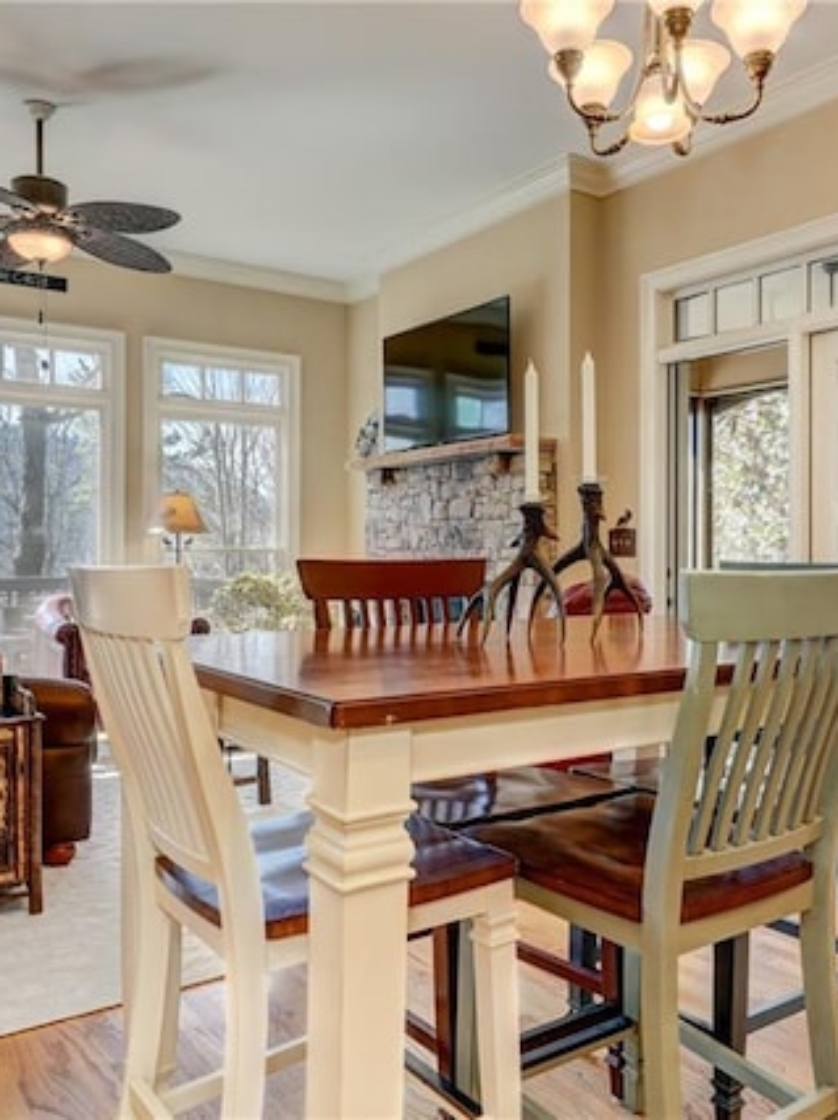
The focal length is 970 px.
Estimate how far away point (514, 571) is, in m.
1.84
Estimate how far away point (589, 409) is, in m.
1.75
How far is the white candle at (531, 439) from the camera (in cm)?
177.5
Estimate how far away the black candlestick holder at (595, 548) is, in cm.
186.1
